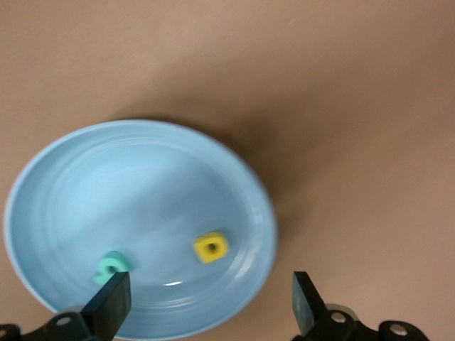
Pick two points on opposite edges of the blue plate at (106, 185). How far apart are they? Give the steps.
Physical size ≈ 19.4 cm
Opposite edges: (18, 178), (266, 279)
Apparent size = √((266 − 18)² + (279 − 178)²) = 268 px
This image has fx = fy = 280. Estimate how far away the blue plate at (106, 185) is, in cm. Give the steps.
Depth = focal length × physical size / apparent size = 280 × 19.4 / 268 = 20.3 cm
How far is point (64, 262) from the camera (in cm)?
22.3
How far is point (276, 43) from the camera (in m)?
0.190
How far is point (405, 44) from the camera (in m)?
0.198
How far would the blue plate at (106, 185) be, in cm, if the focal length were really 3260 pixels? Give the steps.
Depth = focal length × physical size / apparent size = 3260 × 19.4 / 268 = 236.0 cm
